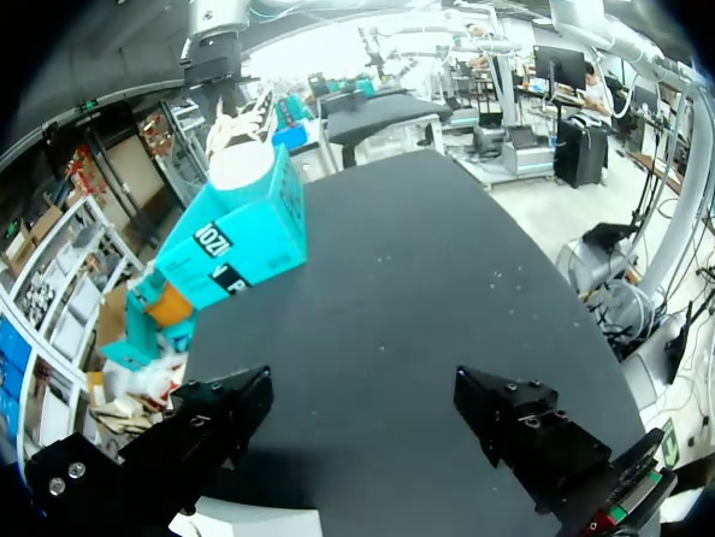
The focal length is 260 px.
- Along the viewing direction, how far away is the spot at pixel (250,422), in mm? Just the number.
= 77
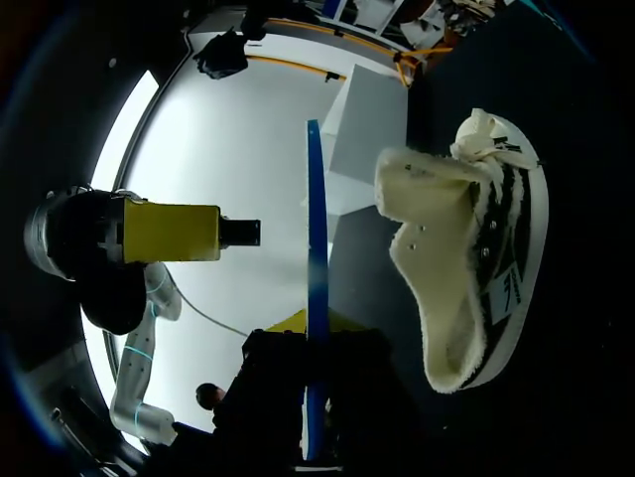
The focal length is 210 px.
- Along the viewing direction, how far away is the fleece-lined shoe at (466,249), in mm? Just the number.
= 89
